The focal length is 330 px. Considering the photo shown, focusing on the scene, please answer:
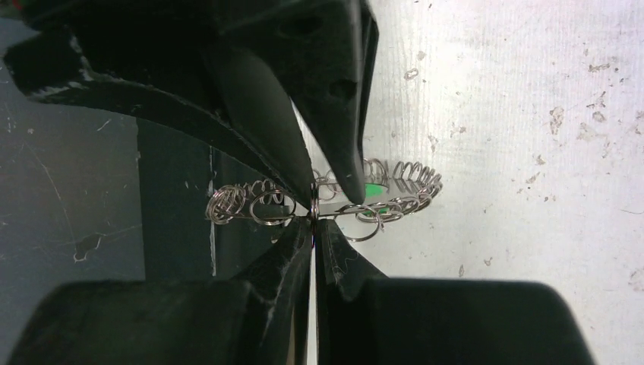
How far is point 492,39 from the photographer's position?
0.26m

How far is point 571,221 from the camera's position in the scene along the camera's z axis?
10.76 inches

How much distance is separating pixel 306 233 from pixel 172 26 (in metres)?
0.08

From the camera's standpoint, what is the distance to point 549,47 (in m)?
0.26

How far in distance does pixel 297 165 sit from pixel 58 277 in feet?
1.09

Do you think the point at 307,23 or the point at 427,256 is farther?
the point at 427,256

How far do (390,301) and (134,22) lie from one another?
0.234 feet

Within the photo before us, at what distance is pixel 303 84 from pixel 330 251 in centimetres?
4.8

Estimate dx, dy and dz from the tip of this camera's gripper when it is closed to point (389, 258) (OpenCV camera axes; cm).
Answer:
(6.5, 4.9, 14.2)

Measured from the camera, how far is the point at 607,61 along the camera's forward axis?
25.7cm

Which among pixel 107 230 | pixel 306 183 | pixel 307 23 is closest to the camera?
pixel 307 23

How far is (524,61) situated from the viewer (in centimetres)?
26.3

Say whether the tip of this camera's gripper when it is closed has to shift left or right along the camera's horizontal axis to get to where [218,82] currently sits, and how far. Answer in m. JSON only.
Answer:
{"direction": "left", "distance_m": 0.023}

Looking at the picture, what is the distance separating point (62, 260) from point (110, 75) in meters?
0.35

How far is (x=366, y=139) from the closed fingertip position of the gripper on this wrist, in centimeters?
15.0

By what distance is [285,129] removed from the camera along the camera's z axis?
123 mm

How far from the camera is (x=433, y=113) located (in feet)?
0.90

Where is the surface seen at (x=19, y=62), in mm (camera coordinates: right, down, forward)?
(-60, -24, 65)

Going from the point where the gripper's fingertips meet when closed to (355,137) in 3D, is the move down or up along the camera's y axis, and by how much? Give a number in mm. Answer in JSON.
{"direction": "up", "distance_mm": 33}

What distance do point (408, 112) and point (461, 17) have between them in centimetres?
8.5

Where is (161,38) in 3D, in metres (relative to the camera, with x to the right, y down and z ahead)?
(-0.035, -0.031, 0.072)

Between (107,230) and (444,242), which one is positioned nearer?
(444,242)

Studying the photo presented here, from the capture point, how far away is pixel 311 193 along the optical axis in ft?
0.48

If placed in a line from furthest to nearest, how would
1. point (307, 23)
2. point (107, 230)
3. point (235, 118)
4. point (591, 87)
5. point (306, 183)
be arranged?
point (107, 230)
point (591, 87)
point (306, 183)
point (235, 118)
point (307, 23)

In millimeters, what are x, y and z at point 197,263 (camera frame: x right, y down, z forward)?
(-115, 77, 309)

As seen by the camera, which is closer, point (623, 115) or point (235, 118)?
point (235, 118)

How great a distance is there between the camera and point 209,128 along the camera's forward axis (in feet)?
0.33
